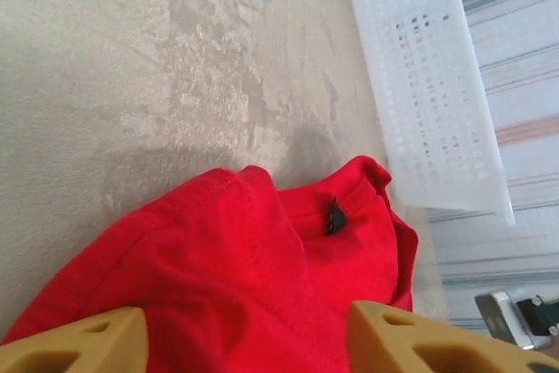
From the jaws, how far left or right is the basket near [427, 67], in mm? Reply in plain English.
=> The TCP must translate sideways to align with the basket near [427, 67], by 185 millimeters right.
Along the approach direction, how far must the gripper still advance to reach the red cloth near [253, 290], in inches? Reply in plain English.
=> Moving straight along its axis, the tool tip reaches the level of the red cloth near [253, 290] after 1.2 inches.
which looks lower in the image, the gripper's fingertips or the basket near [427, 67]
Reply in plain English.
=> In the image, the gripper's fingertips appear lower than the basket near [427, 67].
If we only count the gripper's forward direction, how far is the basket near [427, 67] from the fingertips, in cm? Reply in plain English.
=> In the gripper's forward direction, the gap from the tips to the basket near [427, 67] measures 33.6 centimeters.
